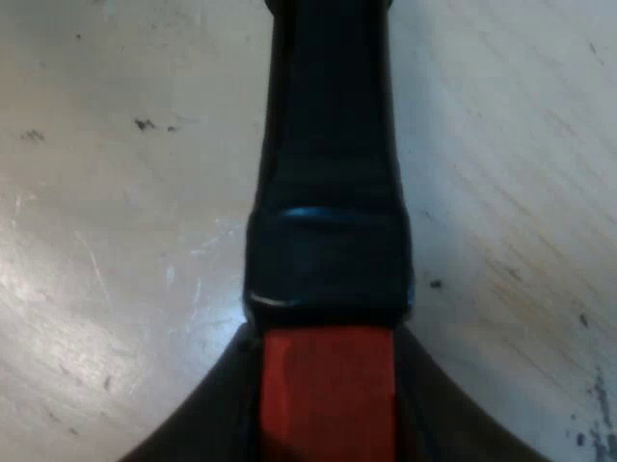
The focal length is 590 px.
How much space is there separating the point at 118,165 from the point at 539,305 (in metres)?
0.105

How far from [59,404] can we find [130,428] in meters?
0.017

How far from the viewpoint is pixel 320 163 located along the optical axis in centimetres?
9.7

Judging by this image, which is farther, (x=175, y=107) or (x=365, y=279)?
(x=175, y=107)

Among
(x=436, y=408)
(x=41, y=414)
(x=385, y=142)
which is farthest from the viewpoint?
(x=41, y=414)

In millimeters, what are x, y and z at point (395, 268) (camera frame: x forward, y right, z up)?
(91, 12, -4)

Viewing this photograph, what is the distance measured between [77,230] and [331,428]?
0.280ft

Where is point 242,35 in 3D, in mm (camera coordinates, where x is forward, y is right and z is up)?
(148, -19, 52)

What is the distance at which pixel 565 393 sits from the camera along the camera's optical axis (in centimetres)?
13.6

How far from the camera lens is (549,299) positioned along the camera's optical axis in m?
0.139

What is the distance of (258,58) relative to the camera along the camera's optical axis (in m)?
0.147

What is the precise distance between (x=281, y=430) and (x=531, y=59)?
112mm

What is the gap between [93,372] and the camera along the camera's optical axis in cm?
13.5

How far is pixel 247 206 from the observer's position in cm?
14.2

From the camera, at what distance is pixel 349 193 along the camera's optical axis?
95 millimetres

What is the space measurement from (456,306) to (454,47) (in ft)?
0.212

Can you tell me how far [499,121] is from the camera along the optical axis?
0.477 feet

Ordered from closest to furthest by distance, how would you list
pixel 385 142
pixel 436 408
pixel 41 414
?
pixel 436 408, pixel 385 142, pixel 41 414

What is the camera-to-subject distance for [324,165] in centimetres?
9.7

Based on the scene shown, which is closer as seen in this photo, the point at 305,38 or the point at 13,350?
the point at 305,38

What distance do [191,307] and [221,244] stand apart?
1.6 centimetres

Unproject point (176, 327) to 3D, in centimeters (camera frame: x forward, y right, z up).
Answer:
(13.7, -3.2, -2.0)

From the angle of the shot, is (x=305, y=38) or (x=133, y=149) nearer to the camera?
(x=305, y=38)
